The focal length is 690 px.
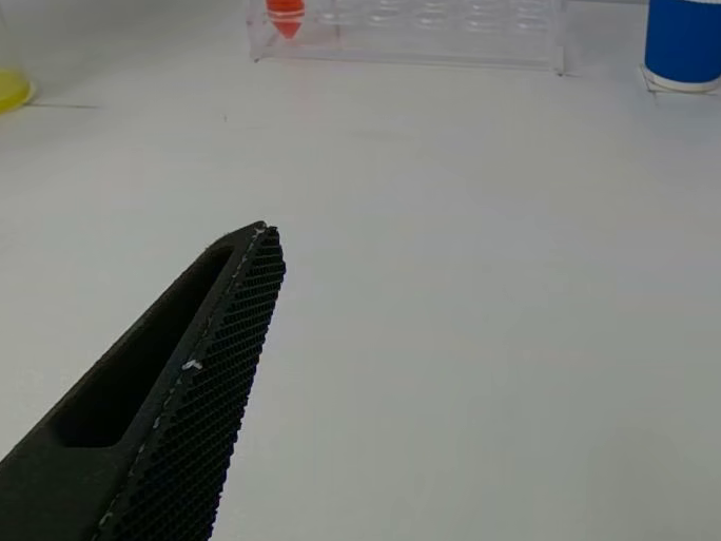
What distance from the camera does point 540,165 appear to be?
0.400 meters

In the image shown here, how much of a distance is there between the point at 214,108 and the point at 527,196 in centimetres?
22.3

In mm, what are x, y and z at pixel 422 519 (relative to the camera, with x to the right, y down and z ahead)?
(21, 84, 231)

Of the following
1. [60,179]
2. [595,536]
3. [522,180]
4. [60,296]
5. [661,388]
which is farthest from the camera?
[60,179]

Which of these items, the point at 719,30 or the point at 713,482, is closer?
the point at 713,482

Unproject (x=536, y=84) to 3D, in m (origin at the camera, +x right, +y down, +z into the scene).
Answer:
(0.128, -0.135, 0.485)

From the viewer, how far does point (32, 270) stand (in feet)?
1.158

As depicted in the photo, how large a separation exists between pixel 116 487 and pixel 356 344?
0.221 m

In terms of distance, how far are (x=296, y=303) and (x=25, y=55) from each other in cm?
36.5

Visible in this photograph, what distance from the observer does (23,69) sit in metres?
0.494

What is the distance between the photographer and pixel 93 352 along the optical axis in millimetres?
307

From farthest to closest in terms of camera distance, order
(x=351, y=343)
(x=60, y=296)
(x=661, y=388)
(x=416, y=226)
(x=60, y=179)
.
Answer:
(x=60, y=179)
(x=416, y=226)
(x=60, y=296)
(x=351, y=343)
(x=661, y=388)

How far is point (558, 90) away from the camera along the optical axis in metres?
0.478

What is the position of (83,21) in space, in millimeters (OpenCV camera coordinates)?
(-223, -205, 612)

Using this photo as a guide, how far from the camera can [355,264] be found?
13.34 inches

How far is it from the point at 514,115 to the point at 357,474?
11.30 inches

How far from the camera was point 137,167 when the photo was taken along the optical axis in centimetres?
42.1

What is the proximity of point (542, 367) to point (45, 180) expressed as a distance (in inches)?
11.65

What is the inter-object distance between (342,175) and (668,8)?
0.255m

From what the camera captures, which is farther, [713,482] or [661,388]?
[661,388]

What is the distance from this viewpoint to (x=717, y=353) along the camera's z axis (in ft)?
0.901

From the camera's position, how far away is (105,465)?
0.080 m

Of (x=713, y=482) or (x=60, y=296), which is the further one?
(x=60, y=296)
